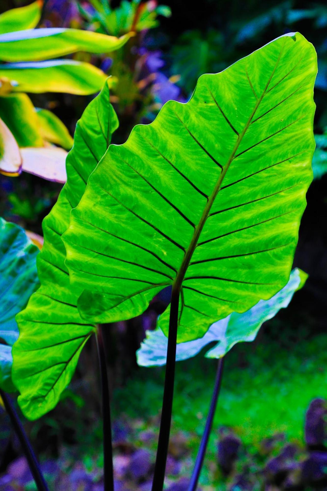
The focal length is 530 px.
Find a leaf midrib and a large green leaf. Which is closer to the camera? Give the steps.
Leaf midrib: at (215, 190), depth ≈ 68.3 cm
Large green leaf: at (54, 292), depth ≈ 85.5 cm
Comparison: 68.3 < 85.5
Answer: leaf midrib
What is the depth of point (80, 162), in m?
0.827
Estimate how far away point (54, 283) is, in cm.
85.6
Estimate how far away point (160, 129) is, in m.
0.652
